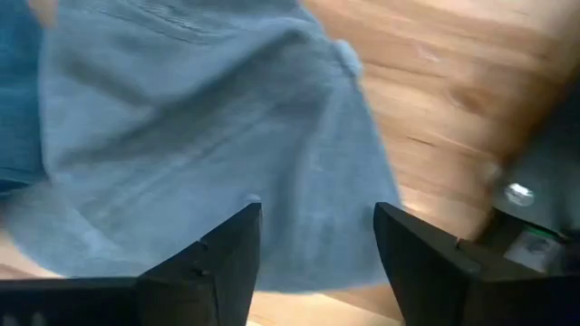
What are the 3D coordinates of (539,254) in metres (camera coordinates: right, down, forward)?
(0.121, 0.045, 0.144)

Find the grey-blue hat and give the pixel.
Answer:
(208, 136)

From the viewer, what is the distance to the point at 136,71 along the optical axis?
157mm

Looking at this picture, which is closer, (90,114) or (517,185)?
(517,185)

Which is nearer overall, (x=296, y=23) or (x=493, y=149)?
(x=296, y=23)

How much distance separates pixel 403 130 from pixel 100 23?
17.1 centimetres

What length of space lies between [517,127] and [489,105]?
19 millimetres

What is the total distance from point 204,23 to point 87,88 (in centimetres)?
7.8

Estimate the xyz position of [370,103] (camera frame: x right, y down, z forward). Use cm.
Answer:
(4.1, -3.3, 16.2)

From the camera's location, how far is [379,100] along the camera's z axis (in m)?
0.16

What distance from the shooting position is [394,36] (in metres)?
0.15

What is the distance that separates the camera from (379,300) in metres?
0.22

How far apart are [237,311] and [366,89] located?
126 millimetres

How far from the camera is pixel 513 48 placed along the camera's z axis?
0.468ft

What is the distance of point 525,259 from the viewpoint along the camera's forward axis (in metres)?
0.15

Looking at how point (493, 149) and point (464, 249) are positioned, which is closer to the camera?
point (464, 249)

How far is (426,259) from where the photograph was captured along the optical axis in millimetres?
72

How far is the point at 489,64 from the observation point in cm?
14.7
